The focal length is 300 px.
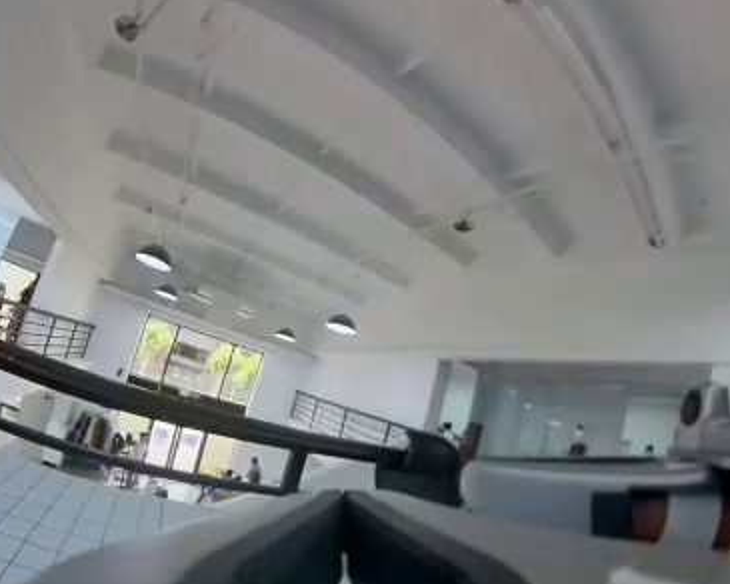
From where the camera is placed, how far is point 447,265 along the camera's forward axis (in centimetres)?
496.7

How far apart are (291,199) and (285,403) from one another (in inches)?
162.10

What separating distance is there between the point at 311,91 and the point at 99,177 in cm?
362.8

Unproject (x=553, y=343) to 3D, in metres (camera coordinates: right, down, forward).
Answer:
(2.475, 0.601, 3.621)

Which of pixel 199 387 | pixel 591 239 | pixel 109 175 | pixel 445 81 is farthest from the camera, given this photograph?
pixel 199 387

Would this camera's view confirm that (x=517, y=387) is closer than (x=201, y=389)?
Yes

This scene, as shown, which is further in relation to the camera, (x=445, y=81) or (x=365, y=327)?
(x=365, y=327)

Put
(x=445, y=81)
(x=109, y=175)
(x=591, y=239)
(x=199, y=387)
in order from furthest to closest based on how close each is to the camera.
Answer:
(x=199, y=387) > (x=109, y=175) > (x=591, y=239) > (x=445, y=81)

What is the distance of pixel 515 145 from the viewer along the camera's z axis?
2.673 meters

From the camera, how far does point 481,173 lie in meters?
2.852

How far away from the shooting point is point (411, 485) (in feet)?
3.239

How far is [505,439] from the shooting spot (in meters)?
4.525

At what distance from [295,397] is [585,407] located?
5.406 m

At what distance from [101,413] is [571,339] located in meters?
8.044

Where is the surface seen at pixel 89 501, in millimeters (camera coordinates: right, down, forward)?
(-631, 459, 418)

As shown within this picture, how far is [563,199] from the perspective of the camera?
3030 mm

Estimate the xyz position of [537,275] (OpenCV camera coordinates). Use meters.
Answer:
(2.480, -0.296, 4.135)

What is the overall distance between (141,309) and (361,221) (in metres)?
4.738

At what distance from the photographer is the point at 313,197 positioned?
423.9cm

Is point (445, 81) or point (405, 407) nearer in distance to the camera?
point (445, 81)

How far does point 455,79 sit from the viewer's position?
7.414 feet

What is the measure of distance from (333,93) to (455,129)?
1181 mm

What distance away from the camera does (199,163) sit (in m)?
3.916
